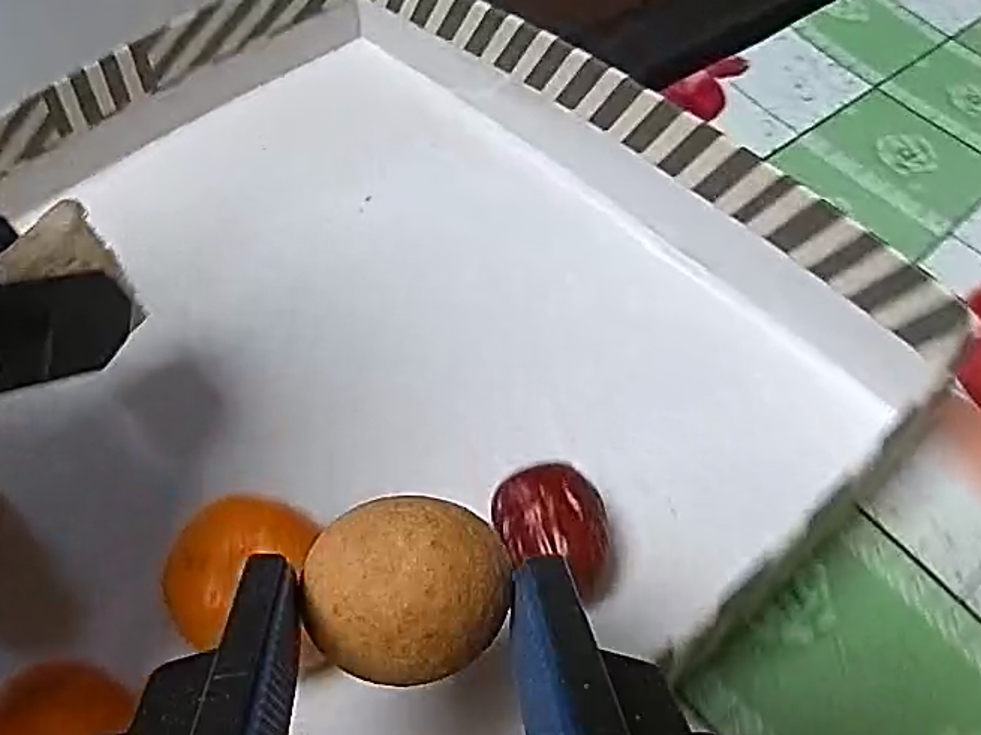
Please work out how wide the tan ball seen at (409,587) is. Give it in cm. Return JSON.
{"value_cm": 2.6}
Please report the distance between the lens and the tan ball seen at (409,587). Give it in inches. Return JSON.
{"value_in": 4.4}
